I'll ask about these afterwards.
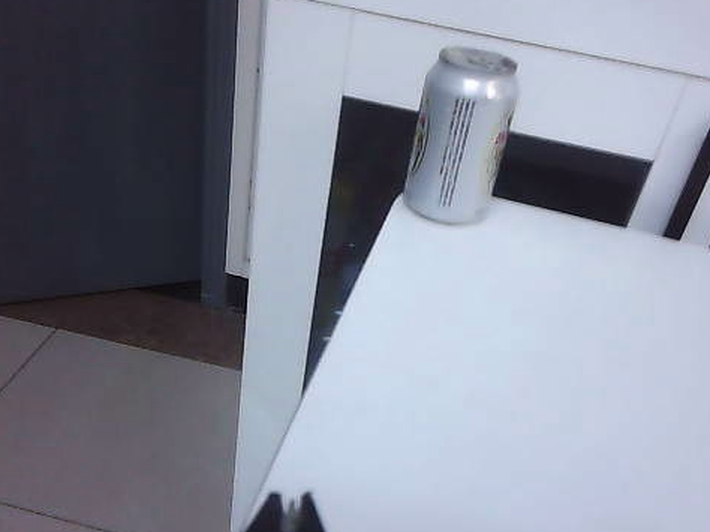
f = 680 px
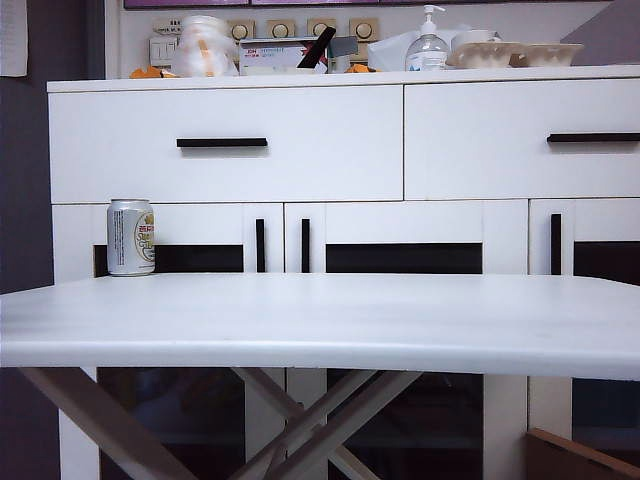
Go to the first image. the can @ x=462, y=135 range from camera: 0.459 m
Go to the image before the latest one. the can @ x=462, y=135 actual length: 0.122 m
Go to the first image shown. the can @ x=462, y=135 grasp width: 0.063 m
